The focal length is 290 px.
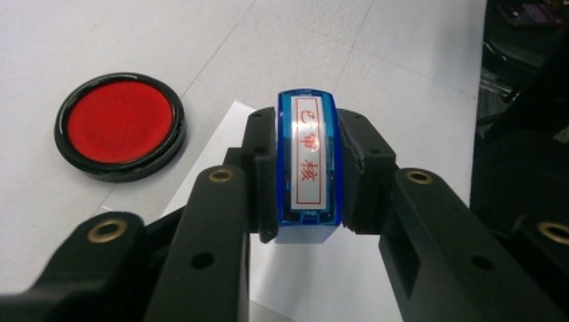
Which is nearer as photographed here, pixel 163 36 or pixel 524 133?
pixel 163 36

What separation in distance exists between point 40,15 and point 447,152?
30.6 cm

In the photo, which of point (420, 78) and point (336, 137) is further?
point (420, 78)

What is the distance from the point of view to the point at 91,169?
152mm

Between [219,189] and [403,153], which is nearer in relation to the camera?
[219,189]

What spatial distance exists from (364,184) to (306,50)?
6.69 inches

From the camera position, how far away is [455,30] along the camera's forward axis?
265 millimetres

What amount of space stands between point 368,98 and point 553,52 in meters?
0.223

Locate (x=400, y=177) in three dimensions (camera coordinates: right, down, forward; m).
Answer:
(0.031, 0.004, 0.079)

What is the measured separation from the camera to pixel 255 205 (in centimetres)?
9.0

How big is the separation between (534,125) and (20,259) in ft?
1.544

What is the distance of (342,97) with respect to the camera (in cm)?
21.1

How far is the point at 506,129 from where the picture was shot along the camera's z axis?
0.361m

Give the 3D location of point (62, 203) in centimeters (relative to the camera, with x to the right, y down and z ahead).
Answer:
(-11.8, 2.2, 15.3)

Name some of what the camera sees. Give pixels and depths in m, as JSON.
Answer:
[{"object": "stamp", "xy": [307, 167], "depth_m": 0.097}, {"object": "sheet", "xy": [321, 275], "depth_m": 0.154}]

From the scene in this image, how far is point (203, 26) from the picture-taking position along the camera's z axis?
0.225m

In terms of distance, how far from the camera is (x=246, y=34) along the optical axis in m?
0.227

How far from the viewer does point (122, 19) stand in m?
0.217
